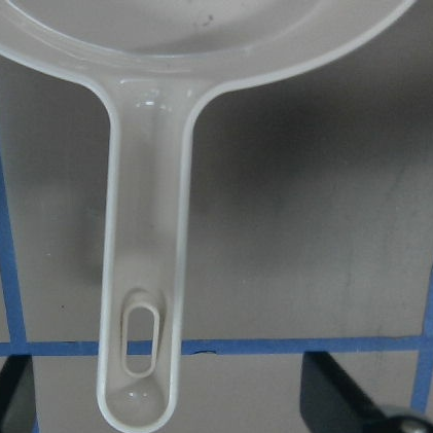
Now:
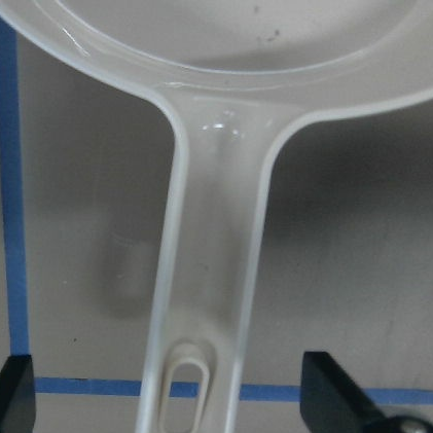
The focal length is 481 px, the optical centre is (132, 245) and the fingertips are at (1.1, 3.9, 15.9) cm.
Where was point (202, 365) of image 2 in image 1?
[152, 309]
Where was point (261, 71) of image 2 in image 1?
[199, 53]
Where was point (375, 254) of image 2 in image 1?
[327, 212]
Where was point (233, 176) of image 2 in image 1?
[164, 145]
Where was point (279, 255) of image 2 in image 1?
[237, 219]
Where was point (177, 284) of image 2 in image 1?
[124, 242]
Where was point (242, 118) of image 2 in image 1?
[166, 94]
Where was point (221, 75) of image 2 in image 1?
[162, 59]
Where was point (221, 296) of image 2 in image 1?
[164, 249]
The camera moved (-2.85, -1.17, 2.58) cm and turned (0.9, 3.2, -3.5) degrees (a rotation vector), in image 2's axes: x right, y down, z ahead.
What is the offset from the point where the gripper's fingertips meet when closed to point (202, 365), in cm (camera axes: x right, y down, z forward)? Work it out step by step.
Same point in image 1: (152, 309)
Lens distortion: small
With the camera's turn undone = (152, 309) rotated by (-0.9, -3.2, 3.5) degrees = (121, 317)
Disparity in x = 121 − 202 = -81 px
Pixels from centre = 121 − 132 = -11 px
Depth = (focal length × move right − pixels from centre × move ahead) / disparity = (481 × (-2.85) − (-11) × 2.58) / (-81) = (-1370.85 − (-28.38)) / (-81) = -1342.47 / (-81) = 16.6 cm
Right of the camera = (x − centre x) × depth / focal length = (202 − 132) × 16.6 / 481 = 2.4 cm
Down from the camera = (y − centre y) × depth / focal length = (365 − 245) × 16.6 / 481 = 4.1 cm
Offset = (right, down, depth) − fingertips = (2.4, 4.1, 16.6) − (1.1, 3.9, 15.9) = (1.3, 0.2, 0.7) cm
Between the fingers? maybe
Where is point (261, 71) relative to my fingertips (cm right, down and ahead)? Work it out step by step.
Same point in image 1: (199, 53)
Lens distortion: small
With the camera's turn undone = (199, 53) rotated by (-0.9, -3.2, 3.5) degrees = (183, 67)
Disparity in x = 183 − 261 = -78 px
Pixels from centre = 183 − 132 = 51 px
Depth = (focal length × move right − pixels from centre × move ahead) / disparity = (481 × (-2.85) − 51 × 2.58) / (-78) = (-1370.85 − 131.58) / (-78) = -1502.43 / (-78) = 19.3 cm
Right of the camera = (x − centre x) × depth / focal length = (261 − 132) × 19.3 / 481 = 5.2 cm
Down from the camera = (y − centre y) × depth / focal length = (71 − 245) × 19.3 / 481 = -7.0 cm
Offset = (right, down, depth) − fingertips = (5.2, -7.0, 19.3) − (1.1, 3.9, 15.9) = (4.1, -10.9, 3.4) cm
Between the fingers? no
